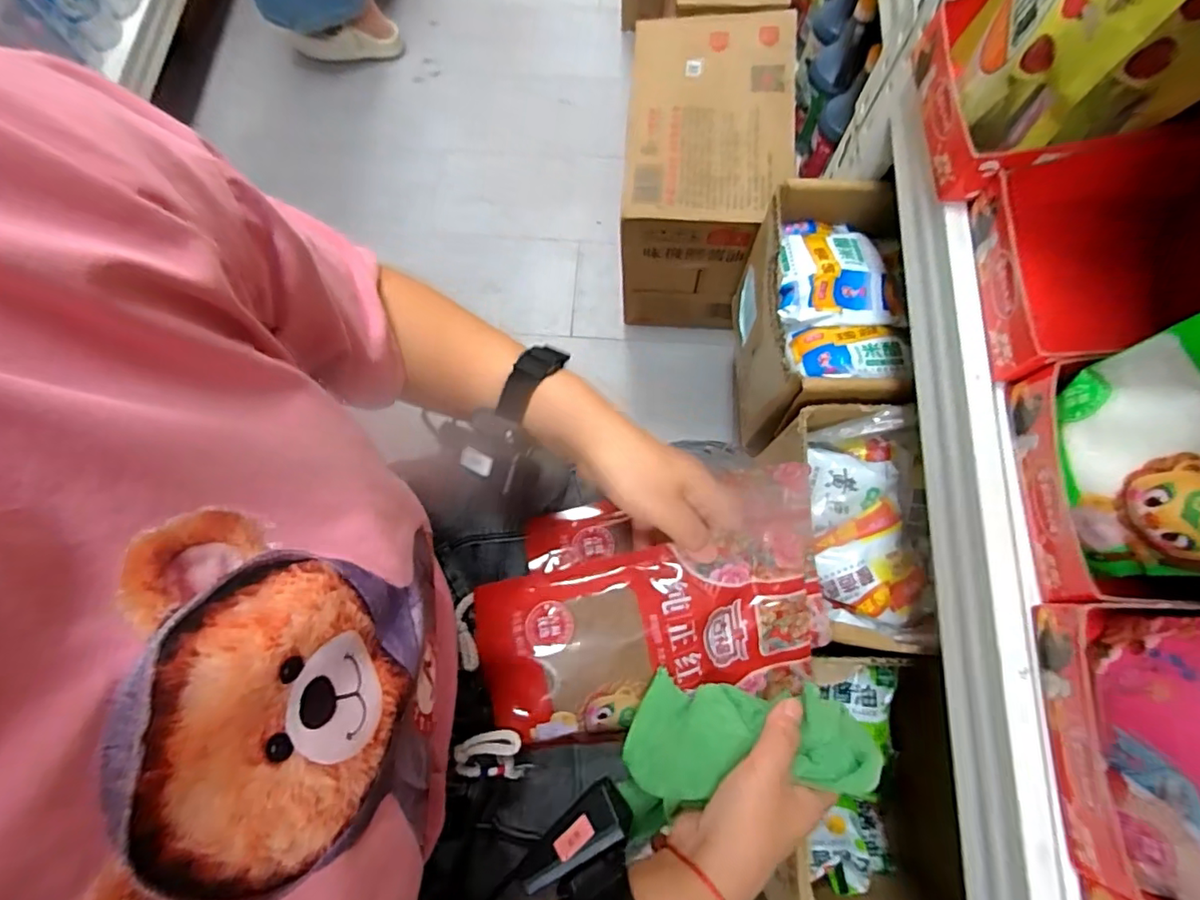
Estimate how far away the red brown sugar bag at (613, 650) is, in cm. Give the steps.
Endpoints: (479, 669), (819, 593)
Actual size ≈ 24.2 cm
Size in the image = √((819 − 479)² + (669 − 593)²) = 348 px
Focal length ≈ 560 px
Distance from the camera = focal length × actual size ÷ size in the image = 560 × 24.2 ÷ 348 = 38.9 cm
